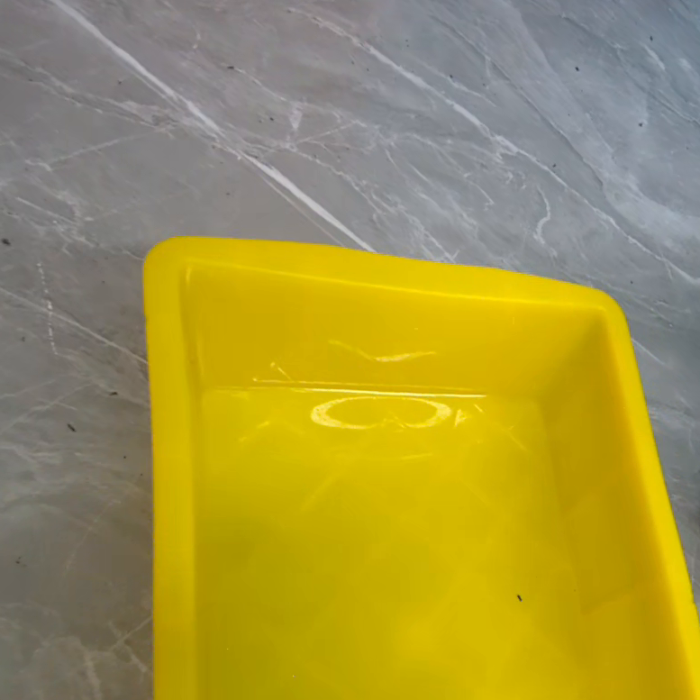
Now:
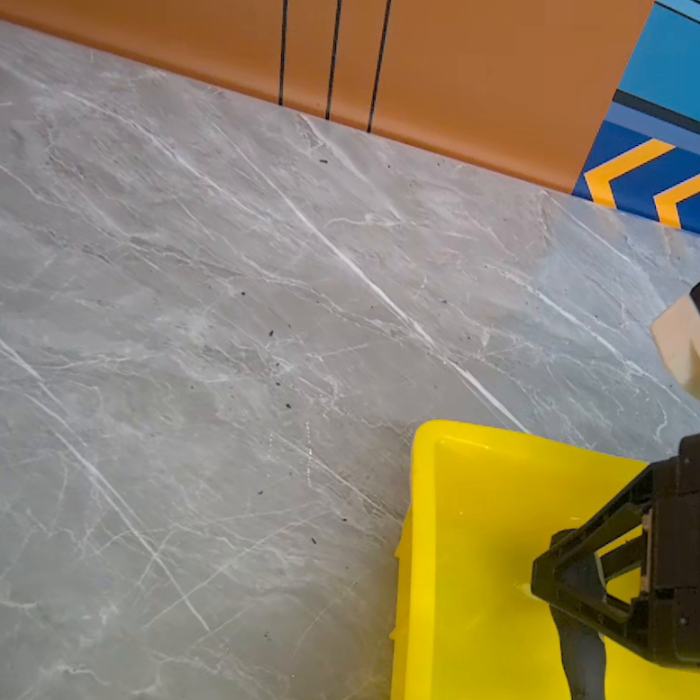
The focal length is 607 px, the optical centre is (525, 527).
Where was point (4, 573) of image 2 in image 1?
out of view
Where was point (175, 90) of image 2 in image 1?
out of view
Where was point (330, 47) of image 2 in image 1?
out of view
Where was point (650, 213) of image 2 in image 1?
out of view
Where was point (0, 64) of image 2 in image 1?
out of view
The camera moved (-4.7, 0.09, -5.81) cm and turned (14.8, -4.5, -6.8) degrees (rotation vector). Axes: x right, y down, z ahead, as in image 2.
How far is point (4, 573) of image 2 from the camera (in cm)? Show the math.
In image 1: out of view, so can't triangulate
Depth by eye ≈ 25.2 cm
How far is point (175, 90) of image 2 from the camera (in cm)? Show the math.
In image 1: out of view, so can't triangulate
Depth by eye ≈ 43.7 cm
